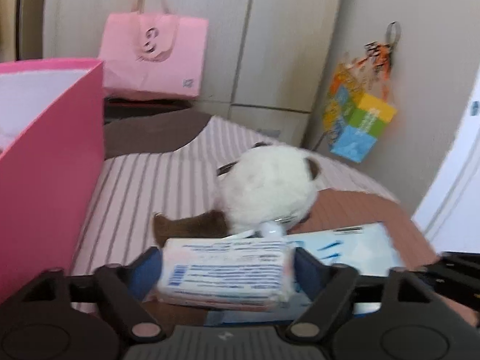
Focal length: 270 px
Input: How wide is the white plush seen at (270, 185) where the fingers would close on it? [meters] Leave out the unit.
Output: 0.074
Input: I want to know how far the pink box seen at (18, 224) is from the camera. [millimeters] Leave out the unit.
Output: 90
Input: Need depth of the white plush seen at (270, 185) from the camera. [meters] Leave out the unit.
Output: 0.187
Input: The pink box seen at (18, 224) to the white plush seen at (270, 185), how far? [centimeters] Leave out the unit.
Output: 15.5
